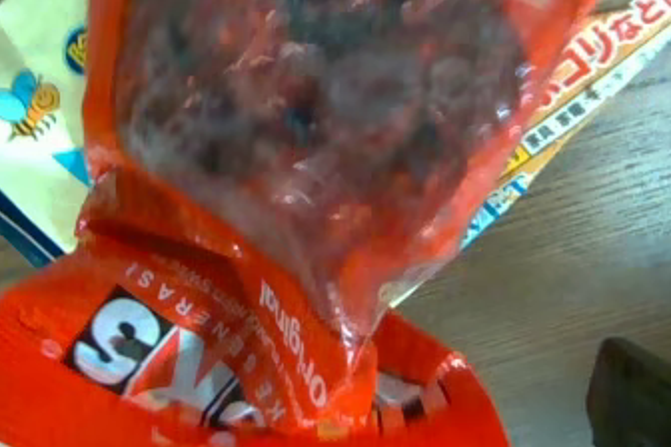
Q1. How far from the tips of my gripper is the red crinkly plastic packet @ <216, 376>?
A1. about 3.4 centimeters

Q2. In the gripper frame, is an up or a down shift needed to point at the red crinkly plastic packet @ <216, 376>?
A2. down

